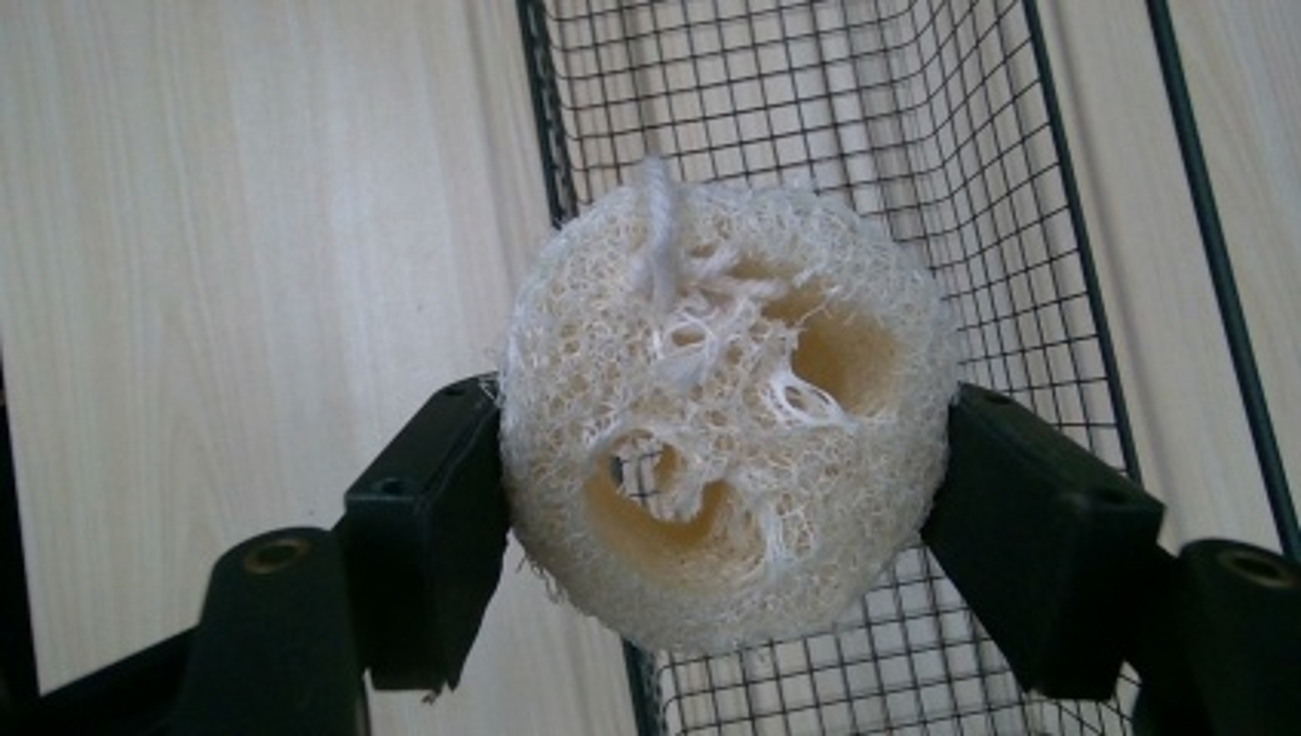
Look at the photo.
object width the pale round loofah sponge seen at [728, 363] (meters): 0.05
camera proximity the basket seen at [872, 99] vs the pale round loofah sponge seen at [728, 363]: pale round loofah sponge
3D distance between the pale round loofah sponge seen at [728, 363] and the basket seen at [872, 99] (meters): 0.24
